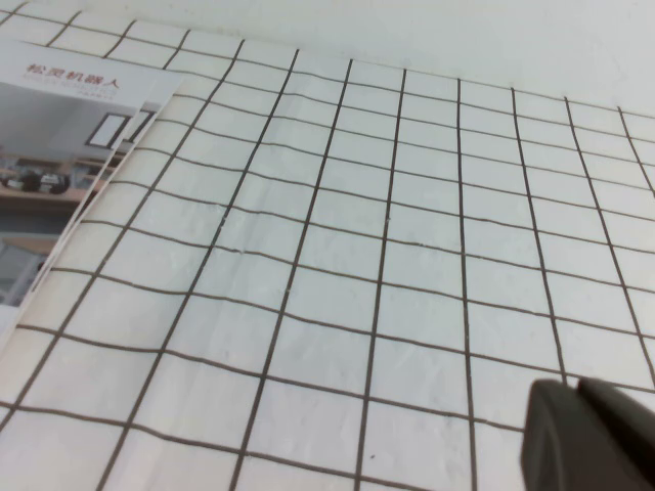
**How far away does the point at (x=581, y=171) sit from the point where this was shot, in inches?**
18.6 inches

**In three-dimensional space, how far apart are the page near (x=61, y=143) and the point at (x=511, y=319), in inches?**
11.3 inches

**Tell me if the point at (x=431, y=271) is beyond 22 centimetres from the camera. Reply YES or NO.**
YES

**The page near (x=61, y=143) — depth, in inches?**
15.1 inches

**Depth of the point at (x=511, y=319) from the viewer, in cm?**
34.1 centimetres

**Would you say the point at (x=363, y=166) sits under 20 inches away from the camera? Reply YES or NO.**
YES

